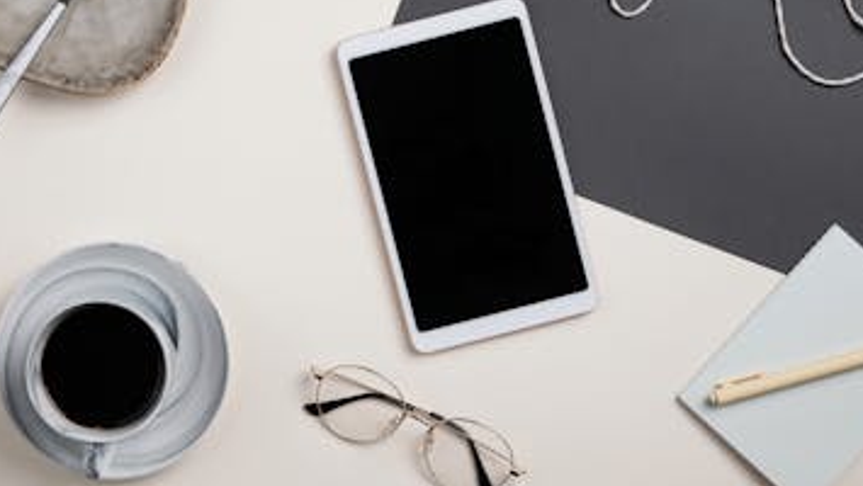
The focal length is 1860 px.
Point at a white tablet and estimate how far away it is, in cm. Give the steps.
Location: (467, 173)
Opposite edges: (429, 20), (506, 331)
Size in the image = √((506 − 429)² + (331 − 20)²) = 320 px
Actual size ≈ 20.2 cm
Distance from the camera = focal length × actual size ÷ size in the image = 1860 × 20.2 ÷ 320 = 117.4 cm
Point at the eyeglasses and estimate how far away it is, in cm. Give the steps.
Location: (441, 443)
Opposite edges: (314, 382), (516, 477)
Size in the image = √((516 − 314)² + (477 − 382)²) = 223 px
Actual size ≈ 14.2 cm
Distance from the camera = focal length × actual size ÷ size in the image = 1860 × 14.2 ÷ 223 = 118.4 cm
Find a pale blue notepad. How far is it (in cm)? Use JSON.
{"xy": [808, 334], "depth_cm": 119.3}
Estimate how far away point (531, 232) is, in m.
1.176
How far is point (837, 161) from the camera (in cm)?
119.4
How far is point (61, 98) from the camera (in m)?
1.159
